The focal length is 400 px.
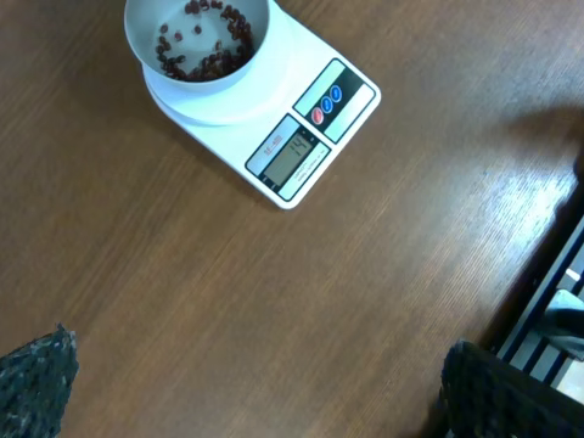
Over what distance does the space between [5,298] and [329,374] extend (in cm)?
31.9

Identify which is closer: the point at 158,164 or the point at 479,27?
the point at 158,164

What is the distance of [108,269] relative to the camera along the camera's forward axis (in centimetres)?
37.1

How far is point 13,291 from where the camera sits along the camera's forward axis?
1.190 ft

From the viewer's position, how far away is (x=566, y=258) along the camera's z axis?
0.385 metres

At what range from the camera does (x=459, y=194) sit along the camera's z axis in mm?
404

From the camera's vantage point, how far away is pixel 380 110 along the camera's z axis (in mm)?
409

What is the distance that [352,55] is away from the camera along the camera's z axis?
1.361 feet

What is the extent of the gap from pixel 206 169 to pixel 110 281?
14.3 centimetres

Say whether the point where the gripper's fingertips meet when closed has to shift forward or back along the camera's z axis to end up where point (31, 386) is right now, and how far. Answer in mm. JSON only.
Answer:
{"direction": "back", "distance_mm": 20}

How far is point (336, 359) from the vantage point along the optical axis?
376 mm

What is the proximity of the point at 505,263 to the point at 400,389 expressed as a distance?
0.524 feet

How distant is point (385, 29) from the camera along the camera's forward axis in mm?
421

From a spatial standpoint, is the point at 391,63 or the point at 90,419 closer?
the point at 90,419

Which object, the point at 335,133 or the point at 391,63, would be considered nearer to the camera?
the point at 335,133

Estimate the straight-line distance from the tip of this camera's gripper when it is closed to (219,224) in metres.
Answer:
0.297

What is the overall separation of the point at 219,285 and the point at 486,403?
12.34 inches

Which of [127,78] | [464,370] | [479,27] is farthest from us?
[479,27]

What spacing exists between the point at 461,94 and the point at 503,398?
1.308ft

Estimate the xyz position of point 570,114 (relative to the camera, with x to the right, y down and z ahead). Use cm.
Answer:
(28.5, -10.7, 42.3)

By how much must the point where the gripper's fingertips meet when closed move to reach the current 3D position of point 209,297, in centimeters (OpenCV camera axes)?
(-7.2, 4.1, 28.0)

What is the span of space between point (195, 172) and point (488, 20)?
34.8cm

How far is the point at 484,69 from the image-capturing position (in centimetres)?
42.2

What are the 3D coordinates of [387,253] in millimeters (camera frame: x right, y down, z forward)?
(92, 34, 391)

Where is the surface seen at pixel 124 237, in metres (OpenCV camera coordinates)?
(-0.164, 0.018, 0.376)

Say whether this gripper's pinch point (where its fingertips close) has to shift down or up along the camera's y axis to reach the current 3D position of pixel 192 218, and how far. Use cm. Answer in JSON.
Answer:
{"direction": "up", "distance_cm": 3.4}

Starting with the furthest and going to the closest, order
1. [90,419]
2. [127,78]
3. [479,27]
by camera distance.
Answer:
[479,27], [127,78], [90,419]
